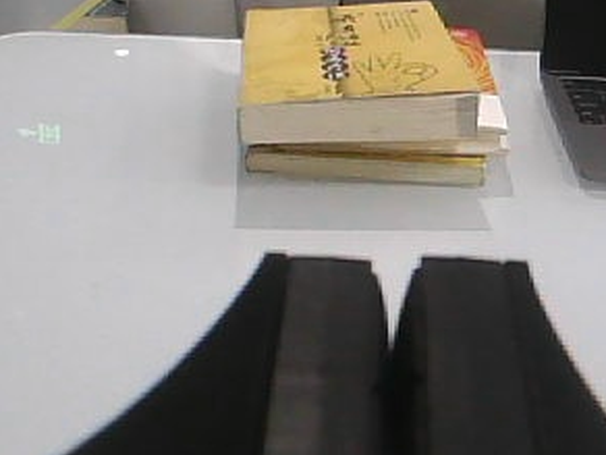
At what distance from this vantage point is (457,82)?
0.607 metres

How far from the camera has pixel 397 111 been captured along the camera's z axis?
596mm

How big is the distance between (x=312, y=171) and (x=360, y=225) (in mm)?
68

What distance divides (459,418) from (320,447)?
0.012 metres

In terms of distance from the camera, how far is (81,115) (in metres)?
0.741

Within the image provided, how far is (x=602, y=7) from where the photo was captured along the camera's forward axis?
31.14 inches

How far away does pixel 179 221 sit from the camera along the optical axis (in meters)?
0.596

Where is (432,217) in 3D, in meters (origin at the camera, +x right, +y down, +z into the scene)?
(0.076, -0.006, 0.598)

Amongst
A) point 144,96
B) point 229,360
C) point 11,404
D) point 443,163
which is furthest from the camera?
point 144,96

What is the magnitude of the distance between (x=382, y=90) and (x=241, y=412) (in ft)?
1.720

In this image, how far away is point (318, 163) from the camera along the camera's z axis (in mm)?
637

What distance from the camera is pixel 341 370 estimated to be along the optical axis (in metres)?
0.096

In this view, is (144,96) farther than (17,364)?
Yes

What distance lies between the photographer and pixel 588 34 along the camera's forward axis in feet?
2.619

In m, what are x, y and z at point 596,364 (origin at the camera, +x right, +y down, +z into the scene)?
(0.134, 0.062, 0.467)

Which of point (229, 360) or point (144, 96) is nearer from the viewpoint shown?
point (229, 360)

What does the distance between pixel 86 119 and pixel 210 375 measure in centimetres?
66.1

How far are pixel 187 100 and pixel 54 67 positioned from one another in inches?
5.14

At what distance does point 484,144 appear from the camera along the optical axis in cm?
63.2

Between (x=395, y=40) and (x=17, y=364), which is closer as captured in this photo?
(x=17, y=364)

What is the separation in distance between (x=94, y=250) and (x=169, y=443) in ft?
1.620

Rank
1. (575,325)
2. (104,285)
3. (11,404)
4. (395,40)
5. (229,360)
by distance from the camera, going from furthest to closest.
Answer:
(395,40), (104,285), (575,325), (11,404), (229,360)

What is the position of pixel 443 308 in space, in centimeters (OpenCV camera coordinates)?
(1.4, 0.8, 10.4)
